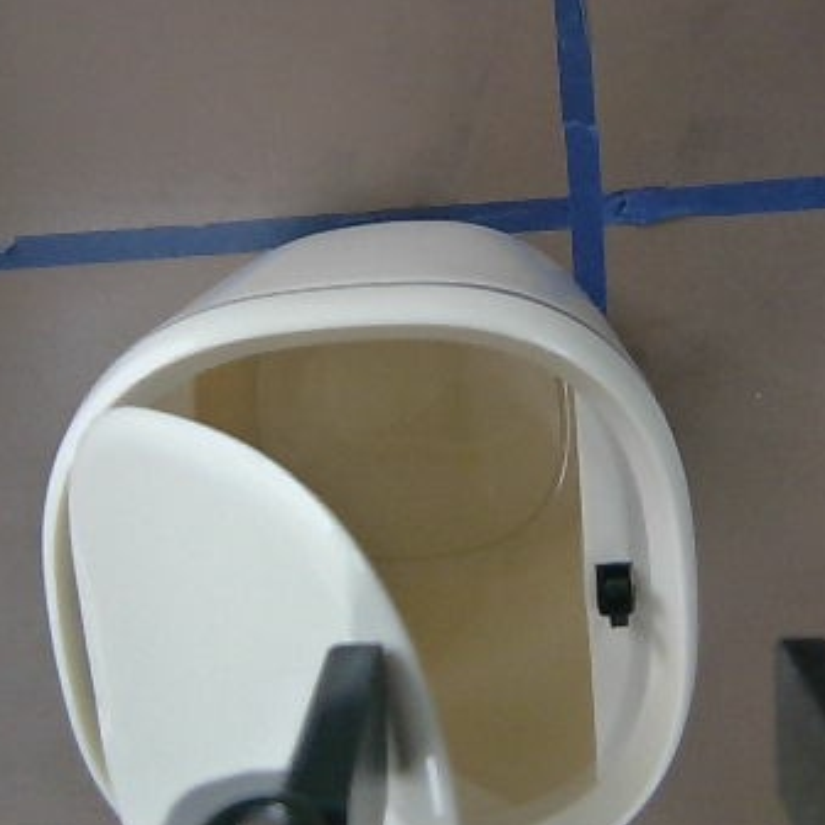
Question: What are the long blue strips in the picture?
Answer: They are strips of blue tape.

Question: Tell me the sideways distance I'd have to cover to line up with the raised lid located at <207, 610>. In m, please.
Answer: For the raised lid located at <207, 610>: 0.063 m left.

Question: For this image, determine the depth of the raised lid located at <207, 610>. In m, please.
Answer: Estimated at 0.201 m.

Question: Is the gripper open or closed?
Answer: The gripper is open, with its two dark fingers spread apart.

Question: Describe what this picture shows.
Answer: A white bin with its lid partly open is seen from above on a brownish surface marked with crossing blue tape, with dark gripper fingers near the bottom of the view.

